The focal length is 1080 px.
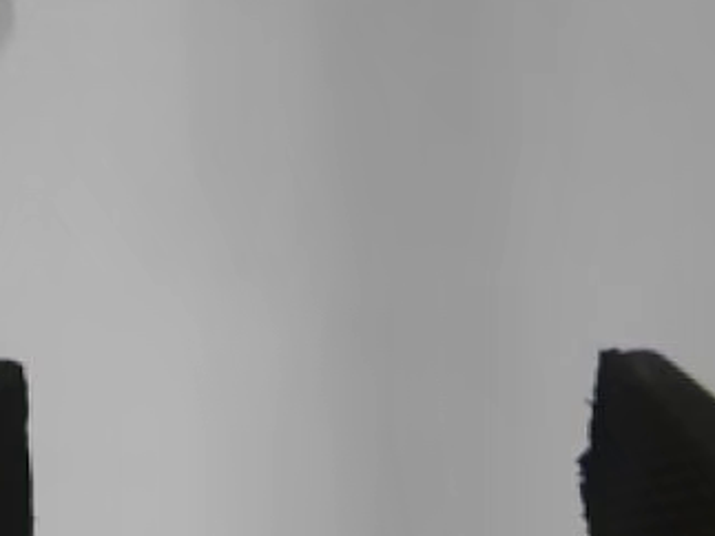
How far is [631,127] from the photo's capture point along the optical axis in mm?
329

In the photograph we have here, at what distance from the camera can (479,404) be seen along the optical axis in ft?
1.108

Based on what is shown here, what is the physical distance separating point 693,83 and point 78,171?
186 millimetres

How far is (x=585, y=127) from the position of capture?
32.8 cm

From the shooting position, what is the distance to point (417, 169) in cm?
32.6

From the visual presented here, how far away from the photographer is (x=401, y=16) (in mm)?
319

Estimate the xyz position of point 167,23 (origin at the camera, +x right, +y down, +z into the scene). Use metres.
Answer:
(-0.056, -0.072, 0.315)

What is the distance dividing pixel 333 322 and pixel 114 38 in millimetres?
107

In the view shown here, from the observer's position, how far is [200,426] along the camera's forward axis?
1.091ft

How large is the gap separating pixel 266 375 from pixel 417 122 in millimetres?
89

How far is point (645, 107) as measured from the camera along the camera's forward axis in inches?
12.93

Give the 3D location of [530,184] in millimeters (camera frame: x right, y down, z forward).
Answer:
(52, -25, 329)

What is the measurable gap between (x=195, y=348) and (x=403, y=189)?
3.12 inches

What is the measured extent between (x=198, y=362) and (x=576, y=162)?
129 mm

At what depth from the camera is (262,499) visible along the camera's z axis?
1.106 ft

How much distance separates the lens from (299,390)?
1.093ft

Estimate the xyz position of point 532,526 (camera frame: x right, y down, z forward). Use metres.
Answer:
(0.054, 0.080, 0.344)
